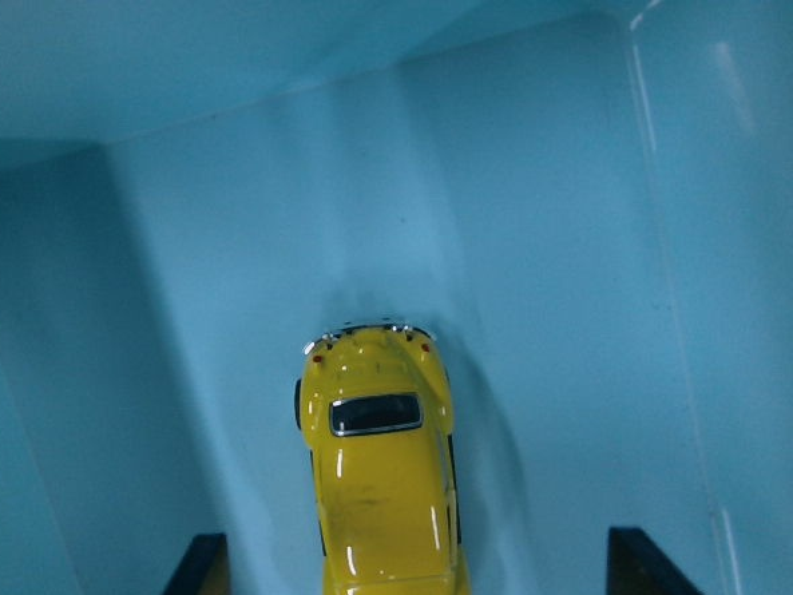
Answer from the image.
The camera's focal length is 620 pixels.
in-plane offset from the gripper axis to the car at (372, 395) (cm) = left by 1.1, then up by 3.7
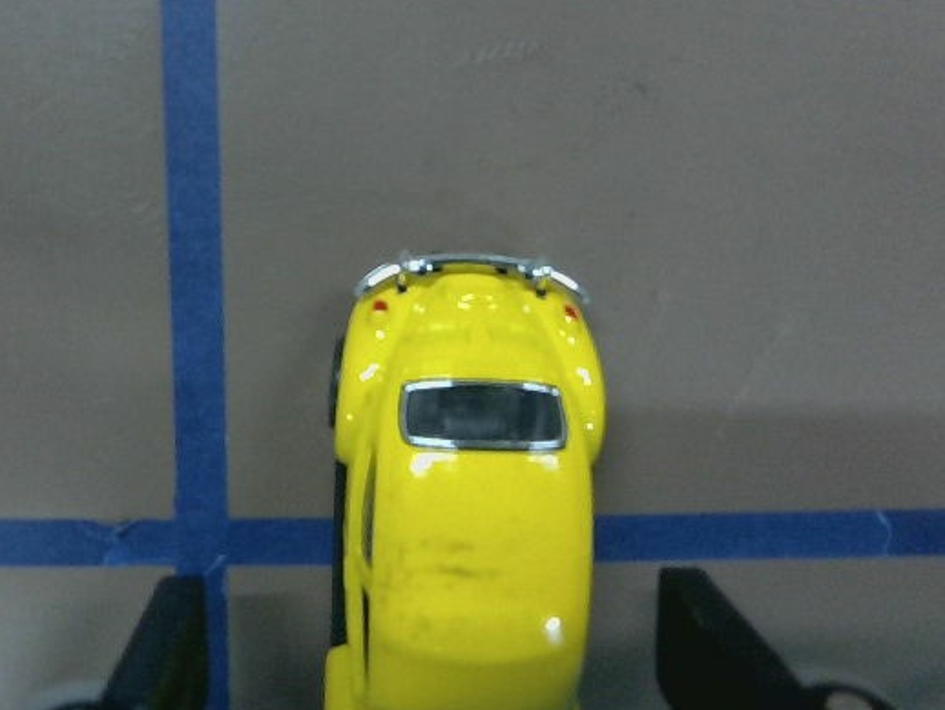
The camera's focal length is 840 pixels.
in-plane offset from the gripper axis to the car (cm) = right by 0.5, then up by 4.7
